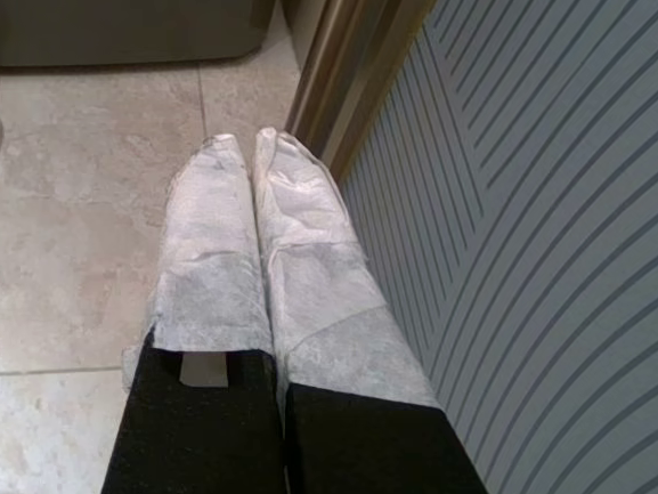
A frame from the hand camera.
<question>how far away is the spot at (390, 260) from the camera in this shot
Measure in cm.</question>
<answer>About 47.2 centimeters from the camera.</answer>
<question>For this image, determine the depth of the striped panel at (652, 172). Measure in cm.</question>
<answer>Looks like 26.0 centimeters.</answer>
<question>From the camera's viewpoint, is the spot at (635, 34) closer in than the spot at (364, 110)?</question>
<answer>Yes</answer>
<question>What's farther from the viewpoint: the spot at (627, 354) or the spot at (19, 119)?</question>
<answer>The spot at (19, 119) is more distant.</answer>
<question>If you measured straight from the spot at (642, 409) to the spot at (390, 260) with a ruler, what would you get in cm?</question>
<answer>Close to 21.3 centimeters.</answer>
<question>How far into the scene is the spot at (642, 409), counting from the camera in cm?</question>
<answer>Depth: 27.5 centimeters.</answer>
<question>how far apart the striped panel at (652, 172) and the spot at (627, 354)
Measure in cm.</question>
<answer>The distance is about 6.4 centimeters.</answer>
